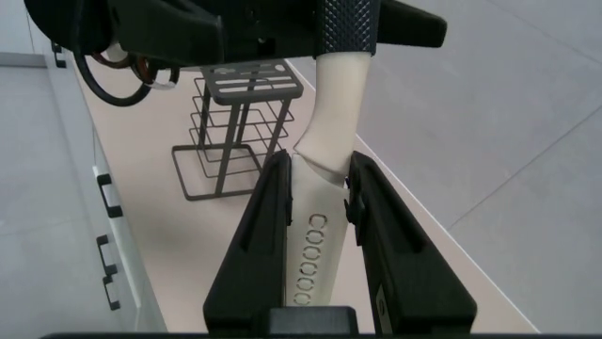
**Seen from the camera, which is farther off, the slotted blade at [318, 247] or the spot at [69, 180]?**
the spot at [69, 180]

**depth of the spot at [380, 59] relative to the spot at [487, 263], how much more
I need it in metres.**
0.10 metres

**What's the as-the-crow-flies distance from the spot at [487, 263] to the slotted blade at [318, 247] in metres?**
0.67 metres

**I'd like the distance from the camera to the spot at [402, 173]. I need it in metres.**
0.75 metres

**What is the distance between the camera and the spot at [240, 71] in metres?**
0.37 metres

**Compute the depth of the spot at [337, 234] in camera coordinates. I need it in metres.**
0.12 metres

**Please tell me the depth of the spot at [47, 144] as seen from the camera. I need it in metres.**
1.23 metres

